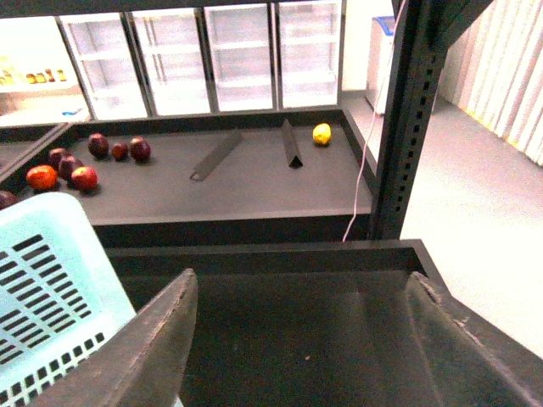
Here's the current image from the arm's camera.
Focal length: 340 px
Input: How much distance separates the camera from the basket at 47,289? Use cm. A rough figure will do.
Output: 36 cm.
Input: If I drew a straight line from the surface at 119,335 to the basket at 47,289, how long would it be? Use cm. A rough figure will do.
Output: My estimate is 36 cm.
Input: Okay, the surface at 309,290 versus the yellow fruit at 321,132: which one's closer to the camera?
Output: The surface at 309,290, it seems.
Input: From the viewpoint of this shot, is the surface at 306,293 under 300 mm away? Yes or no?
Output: no
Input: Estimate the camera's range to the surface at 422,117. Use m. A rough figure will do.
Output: About 0.58 m.
